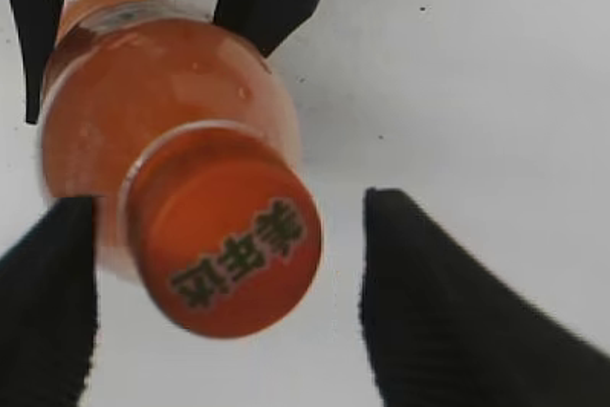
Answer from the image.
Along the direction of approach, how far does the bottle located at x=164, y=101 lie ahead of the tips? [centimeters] Roughly 2.6 centimeters.
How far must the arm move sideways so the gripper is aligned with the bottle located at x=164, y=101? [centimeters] Left by 1.2 centimeters.
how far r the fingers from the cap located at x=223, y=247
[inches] Roughly 0.4 inches.
